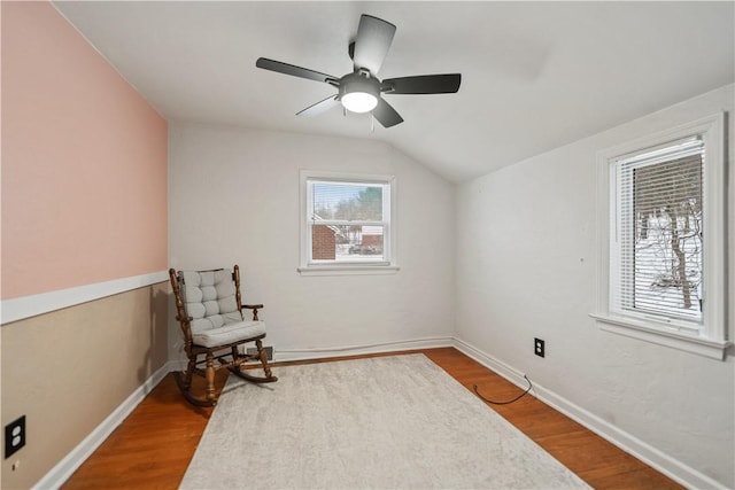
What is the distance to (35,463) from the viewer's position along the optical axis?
150 centimetres

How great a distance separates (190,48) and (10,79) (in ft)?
2.88

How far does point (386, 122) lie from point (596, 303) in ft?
6.07

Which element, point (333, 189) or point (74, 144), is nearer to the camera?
point (74, 144)

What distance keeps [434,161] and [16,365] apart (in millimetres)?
3433

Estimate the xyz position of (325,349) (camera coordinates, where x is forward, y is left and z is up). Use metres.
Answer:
(3.47, 0.45, -1.11)

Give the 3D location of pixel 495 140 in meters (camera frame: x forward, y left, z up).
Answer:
(2.71, -1.07, 0.87)

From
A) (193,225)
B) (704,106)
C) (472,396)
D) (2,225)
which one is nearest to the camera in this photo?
(2,225)

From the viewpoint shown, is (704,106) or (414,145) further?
(414,145)

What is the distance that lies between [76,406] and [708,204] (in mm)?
3419

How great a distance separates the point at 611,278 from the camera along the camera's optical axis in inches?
82.2

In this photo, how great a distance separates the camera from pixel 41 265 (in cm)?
153

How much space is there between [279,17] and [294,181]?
182 cm

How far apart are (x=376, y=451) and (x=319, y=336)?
1694 millimetres

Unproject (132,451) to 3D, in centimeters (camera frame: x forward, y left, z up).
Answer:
(190, 137, -121)

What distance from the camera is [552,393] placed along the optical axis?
2465 millimetres

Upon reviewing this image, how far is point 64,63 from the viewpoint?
169 centimetres

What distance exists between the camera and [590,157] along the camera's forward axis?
7.21 feet

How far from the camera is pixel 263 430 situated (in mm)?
2092

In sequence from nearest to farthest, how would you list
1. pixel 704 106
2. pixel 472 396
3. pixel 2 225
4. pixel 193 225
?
1. pixel 2 225
2. pixel 704 106
3. pixel 472 396
4. pixel 193 225

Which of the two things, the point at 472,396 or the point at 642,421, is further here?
the point at 472,396

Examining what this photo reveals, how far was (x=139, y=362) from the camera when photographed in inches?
99.4

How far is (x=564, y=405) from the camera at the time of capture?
234 centimetres
